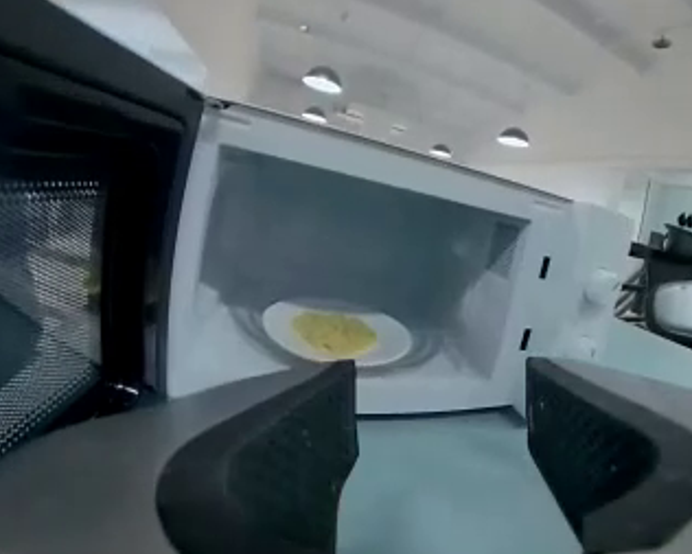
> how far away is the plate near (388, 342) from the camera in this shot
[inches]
Estimated at 14.5 in.
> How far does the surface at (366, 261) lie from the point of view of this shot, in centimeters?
Approximately 54.5 cm.
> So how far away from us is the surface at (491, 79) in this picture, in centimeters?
Estimated at 441.1 cm.
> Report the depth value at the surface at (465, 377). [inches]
Somewhere near 13.3 in.
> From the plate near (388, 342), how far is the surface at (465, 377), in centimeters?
Roughly 9.0 cm.
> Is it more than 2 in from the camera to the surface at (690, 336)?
Yes
